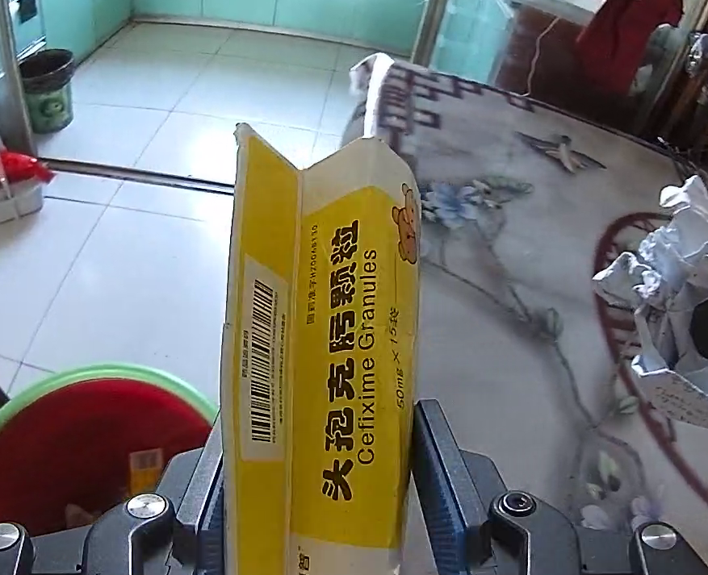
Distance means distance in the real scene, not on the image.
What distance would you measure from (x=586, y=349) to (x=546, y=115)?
1.397ft

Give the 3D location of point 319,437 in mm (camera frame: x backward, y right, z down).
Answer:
(-104, -7, 33)

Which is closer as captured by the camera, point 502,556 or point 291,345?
point 502,556

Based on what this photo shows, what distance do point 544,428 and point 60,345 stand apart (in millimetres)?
1147

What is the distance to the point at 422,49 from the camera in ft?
3.744

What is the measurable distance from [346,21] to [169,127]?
4.102 ft

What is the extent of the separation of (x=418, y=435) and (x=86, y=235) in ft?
4.798

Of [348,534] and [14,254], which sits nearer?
[348,534]

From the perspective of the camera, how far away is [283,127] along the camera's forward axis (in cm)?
183.9

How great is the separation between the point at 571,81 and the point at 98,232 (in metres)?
1.389

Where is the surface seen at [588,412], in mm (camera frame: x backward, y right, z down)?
(-345, 183, 97)

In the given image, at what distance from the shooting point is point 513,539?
74 mm

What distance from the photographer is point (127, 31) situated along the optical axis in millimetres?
2265

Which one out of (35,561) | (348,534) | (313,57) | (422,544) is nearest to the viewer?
(35,561)

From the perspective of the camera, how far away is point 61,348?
3.517 feet

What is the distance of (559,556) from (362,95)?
0.630m

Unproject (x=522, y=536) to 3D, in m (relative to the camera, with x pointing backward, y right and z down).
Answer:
(-0.072, 0.029, 0.042)

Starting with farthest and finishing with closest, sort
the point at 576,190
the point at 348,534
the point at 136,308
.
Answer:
the point at 136,308, the point at 576,190, the point at 348,534

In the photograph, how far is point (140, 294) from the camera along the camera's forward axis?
4.006 feet

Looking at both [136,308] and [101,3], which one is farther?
[101,3]

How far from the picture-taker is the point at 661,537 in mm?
65

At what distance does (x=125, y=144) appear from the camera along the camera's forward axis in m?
1.615

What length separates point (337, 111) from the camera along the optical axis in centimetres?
199.0
